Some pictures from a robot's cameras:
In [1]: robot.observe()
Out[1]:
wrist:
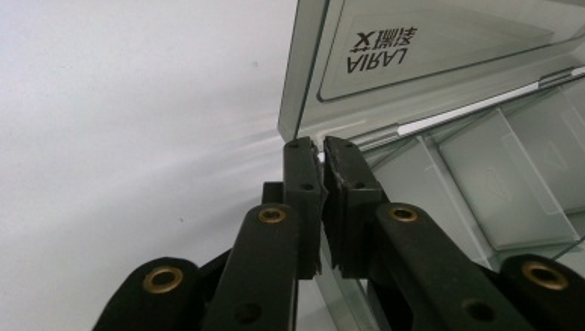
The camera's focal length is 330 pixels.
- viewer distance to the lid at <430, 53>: 12.9 cm
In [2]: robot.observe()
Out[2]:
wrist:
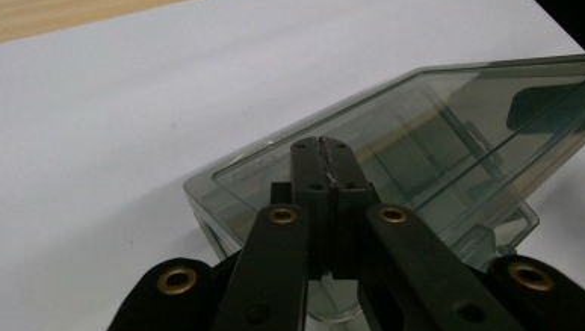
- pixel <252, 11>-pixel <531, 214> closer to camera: pixel <531, 214>
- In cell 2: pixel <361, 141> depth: 24.5 cm
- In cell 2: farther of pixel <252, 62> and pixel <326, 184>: pixel <252, 62>
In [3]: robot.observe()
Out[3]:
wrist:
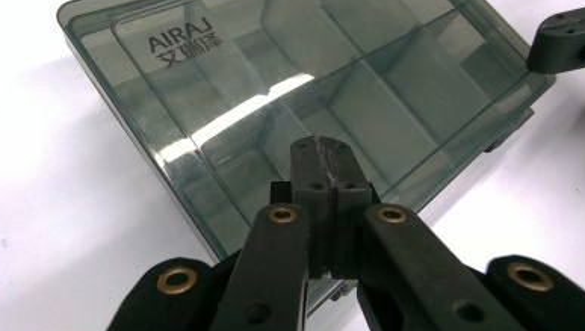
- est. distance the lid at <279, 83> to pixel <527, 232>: 16.7 cm
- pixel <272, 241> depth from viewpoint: 6.7 cm
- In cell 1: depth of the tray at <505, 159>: 14.5 cm
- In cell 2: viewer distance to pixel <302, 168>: 9.7 cm
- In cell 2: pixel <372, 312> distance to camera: 7.5 cm
